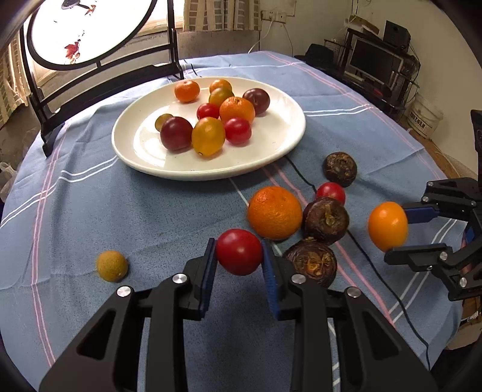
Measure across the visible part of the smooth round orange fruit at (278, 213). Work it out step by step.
Actual size ≈ 4.2 cm
Opposite edges: (248, 206), (301, 219)
Apparent size = √((301 − 248)² + (219 − 206)²) = 55 px
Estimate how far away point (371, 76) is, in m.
0.88
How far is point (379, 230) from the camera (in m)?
0.10
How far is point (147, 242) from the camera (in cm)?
14.0
